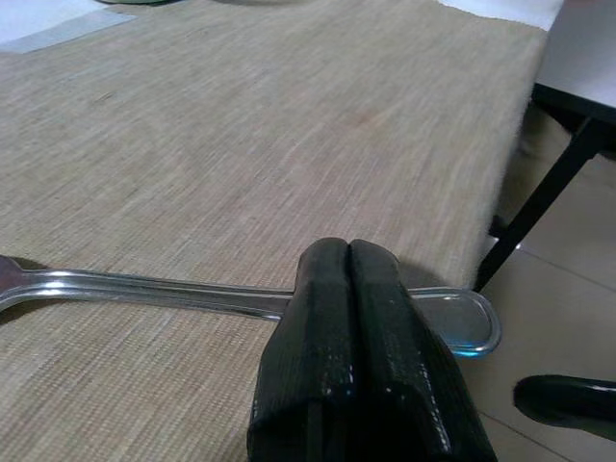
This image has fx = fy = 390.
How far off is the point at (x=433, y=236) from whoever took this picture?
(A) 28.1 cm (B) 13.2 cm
B
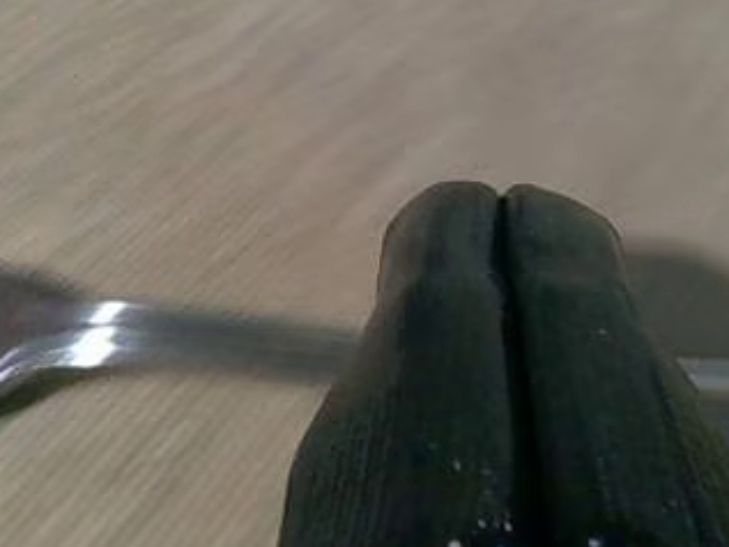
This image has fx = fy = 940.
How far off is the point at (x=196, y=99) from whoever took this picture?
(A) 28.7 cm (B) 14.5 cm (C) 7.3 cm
B
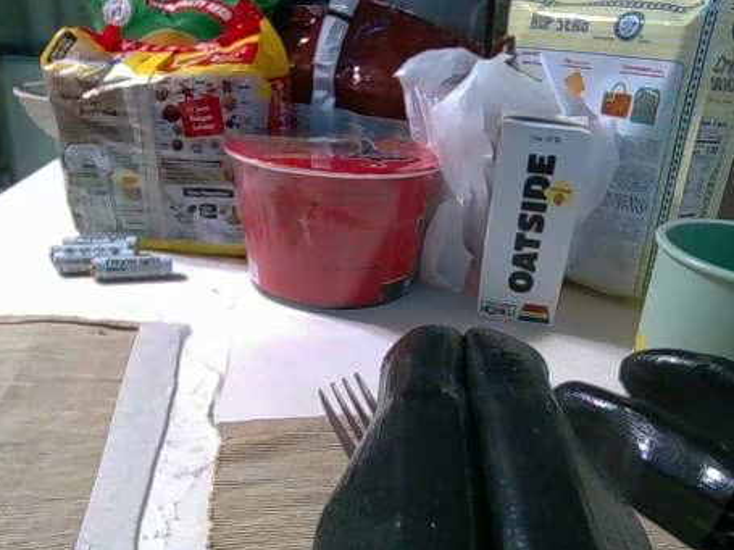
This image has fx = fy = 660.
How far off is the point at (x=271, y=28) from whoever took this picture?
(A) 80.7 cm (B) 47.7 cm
B
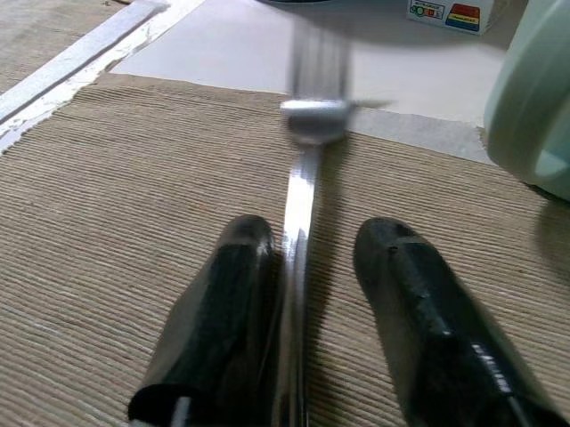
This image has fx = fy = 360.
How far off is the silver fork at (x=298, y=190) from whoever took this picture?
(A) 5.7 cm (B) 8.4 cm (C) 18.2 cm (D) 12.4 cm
D
